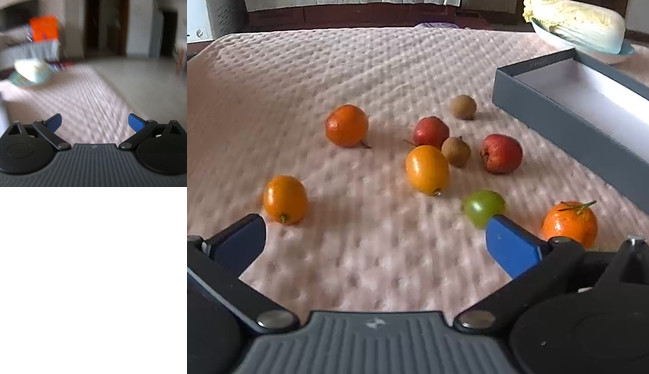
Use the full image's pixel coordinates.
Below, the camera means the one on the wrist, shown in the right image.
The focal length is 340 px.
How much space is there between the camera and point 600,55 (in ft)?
1.528

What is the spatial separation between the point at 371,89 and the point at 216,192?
0.212 meters

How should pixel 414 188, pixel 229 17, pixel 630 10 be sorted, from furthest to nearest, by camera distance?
pixel 630 10 > pixel 229 17 > pixel 414 188

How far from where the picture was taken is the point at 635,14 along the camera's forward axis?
2122mm

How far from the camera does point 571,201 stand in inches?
8.84

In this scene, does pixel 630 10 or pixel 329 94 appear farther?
pixel 630 10

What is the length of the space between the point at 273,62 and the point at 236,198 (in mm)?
255

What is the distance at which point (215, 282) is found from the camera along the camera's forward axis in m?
0.070

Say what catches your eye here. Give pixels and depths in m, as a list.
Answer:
- long grey box (621, 167): 0.260 m
- green grape (483, 207): 0.229 m
- leafed tangerine (571, 223): 0.210 m
- cabbage (577, 21): 0.491 m
- pink quilted cover (378, 71): 0.406 m

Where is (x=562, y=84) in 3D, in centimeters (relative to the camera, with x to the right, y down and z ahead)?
(19.7, -13.1, 41.4)

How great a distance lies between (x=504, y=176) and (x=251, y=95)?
0.285 meters

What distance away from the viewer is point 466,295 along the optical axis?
0.200 m

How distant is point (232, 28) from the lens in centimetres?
159.8

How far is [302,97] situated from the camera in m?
0.349

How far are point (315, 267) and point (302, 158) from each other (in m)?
0.113

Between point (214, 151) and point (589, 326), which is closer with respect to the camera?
point (589, 326)

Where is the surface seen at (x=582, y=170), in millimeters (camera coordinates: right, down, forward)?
(154, -11, 293)

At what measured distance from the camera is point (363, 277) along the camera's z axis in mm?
204
